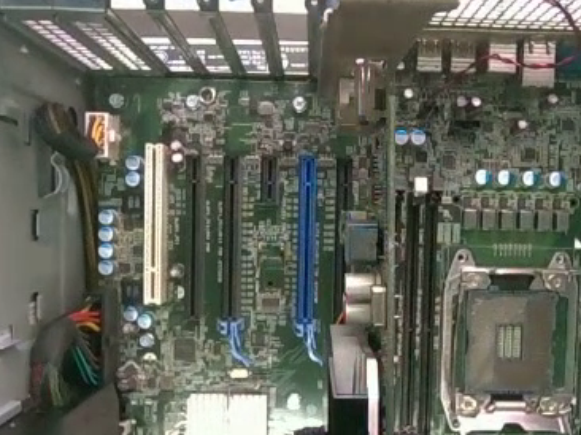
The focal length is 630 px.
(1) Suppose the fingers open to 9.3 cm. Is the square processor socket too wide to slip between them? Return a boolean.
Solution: false
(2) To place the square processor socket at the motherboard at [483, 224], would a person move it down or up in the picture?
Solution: up
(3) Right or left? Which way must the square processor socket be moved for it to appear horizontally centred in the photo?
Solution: left
